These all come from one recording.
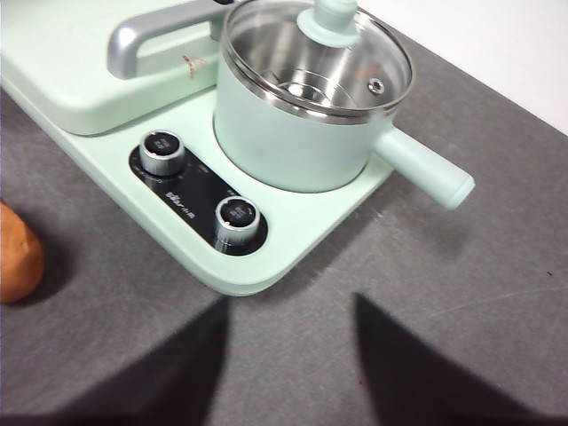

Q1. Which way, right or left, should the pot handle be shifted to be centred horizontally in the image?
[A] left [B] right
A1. A

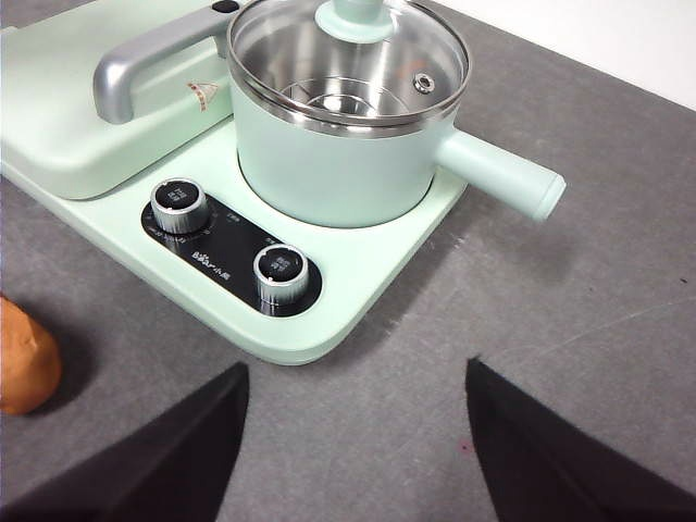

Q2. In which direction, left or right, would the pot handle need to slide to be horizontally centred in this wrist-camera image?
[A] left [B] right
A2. A

